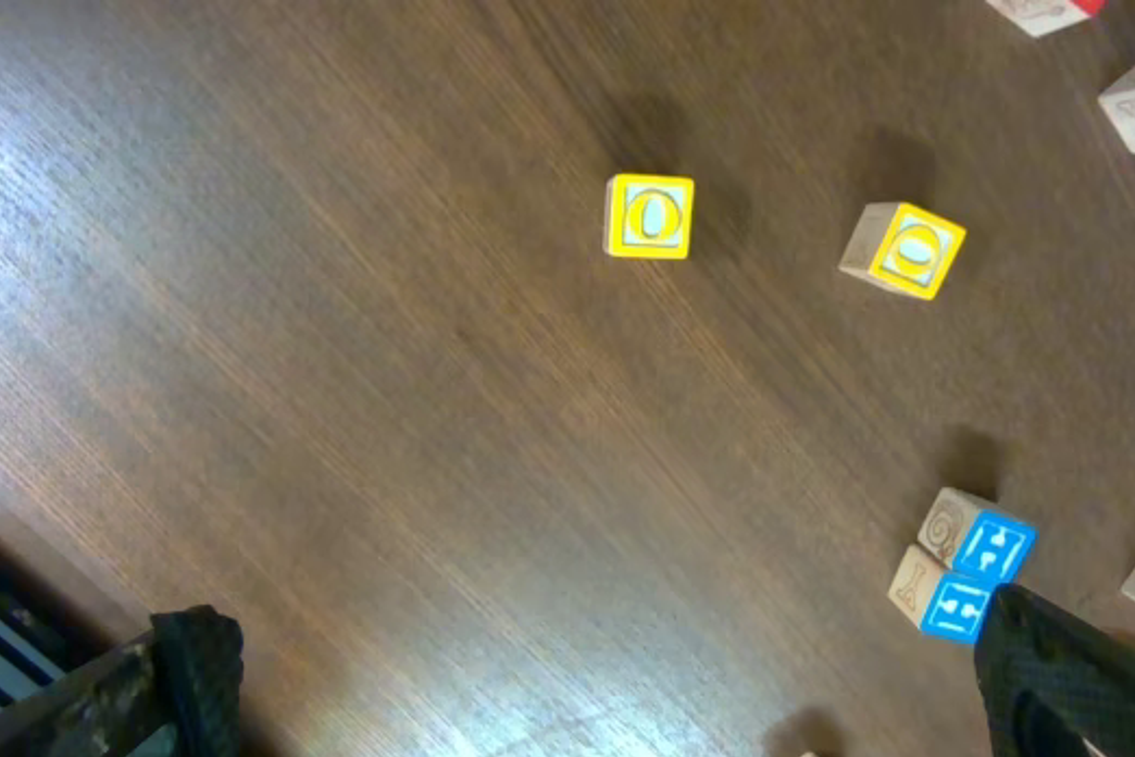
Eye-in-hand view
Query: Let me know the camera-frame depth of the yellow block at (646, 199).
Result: 10.5 in
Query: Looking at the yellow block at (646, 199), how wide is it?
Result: 1.2 in
